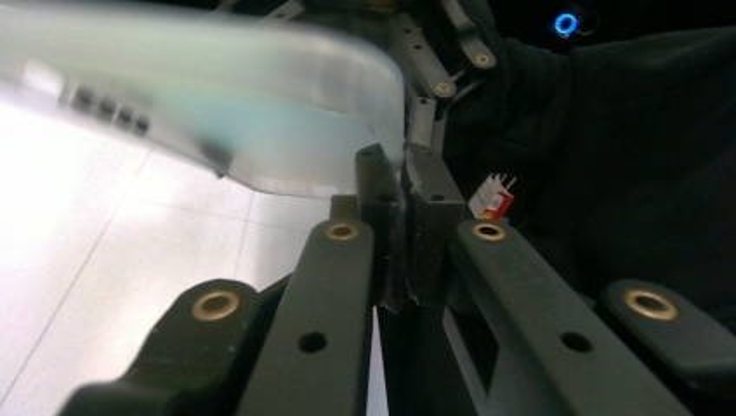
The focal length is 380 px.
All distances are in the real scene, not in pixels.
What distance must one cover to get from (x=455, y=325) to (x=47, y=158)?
0.344 metres

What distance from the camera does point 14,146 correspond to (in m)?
0.287

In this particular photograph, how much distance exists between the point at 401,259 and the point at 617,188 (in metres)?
0.305

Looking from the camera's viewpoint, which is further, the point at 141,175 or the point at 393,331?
the point at 141,175

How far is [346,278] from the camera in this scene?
6.7 cm

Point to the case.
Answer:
(261, 122)

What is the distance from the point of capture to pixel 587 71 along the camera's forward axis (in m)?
0.349

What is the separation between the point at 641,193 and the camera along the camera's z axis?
0.303 meters

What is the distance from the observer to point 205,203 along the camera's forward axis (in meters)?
0.312

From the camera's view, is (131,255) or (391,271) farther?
(131,255)

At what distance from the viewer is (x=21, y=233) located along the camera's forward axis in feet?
0.792

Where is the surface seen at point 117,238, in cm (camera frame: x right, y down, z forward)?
(-17.6, 2.1, 26.2)

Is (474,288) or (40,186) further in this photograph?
(40,186)

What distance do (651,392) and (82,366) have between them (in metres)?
0.252

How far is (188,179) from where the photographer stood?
0.326m

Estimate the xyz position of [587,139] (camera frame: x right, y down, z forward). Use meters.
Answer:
(0.200, -0.063, 0.341)

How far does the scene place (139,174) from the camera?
1.018 ft
